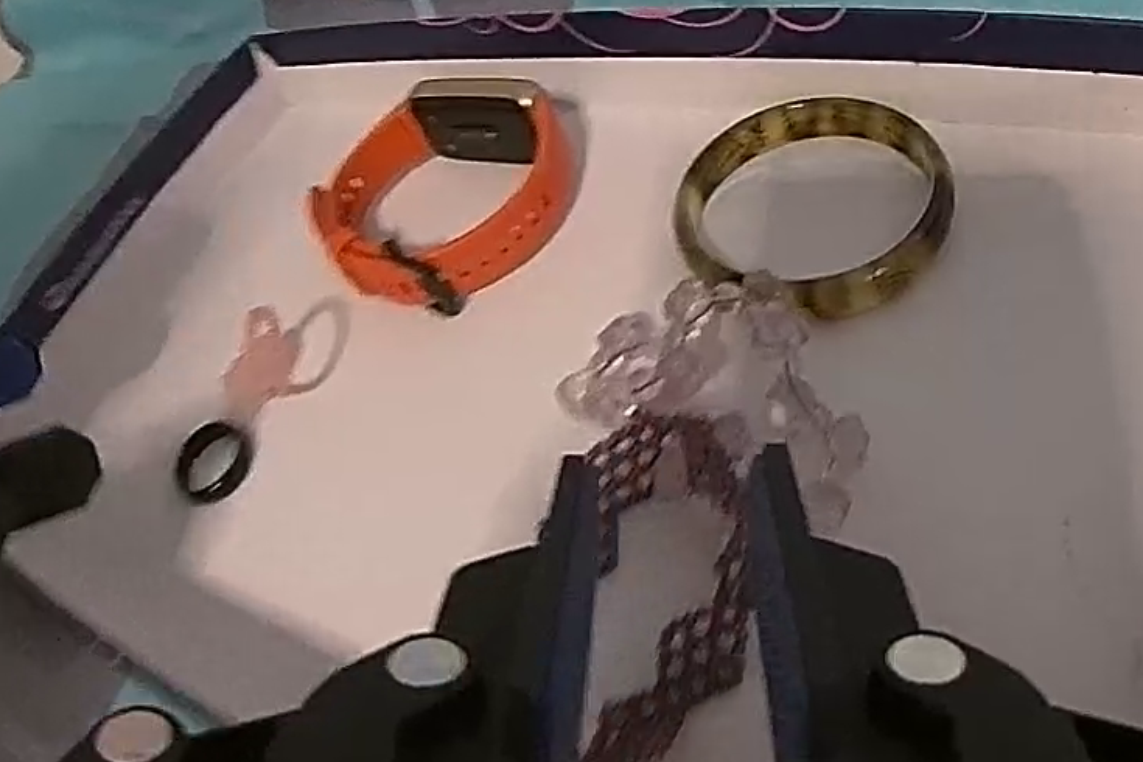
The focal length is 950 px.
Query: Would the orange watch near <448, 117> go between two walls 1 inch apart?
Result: nope
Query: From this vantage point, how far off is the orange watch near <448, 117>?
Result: 247 millimeters.
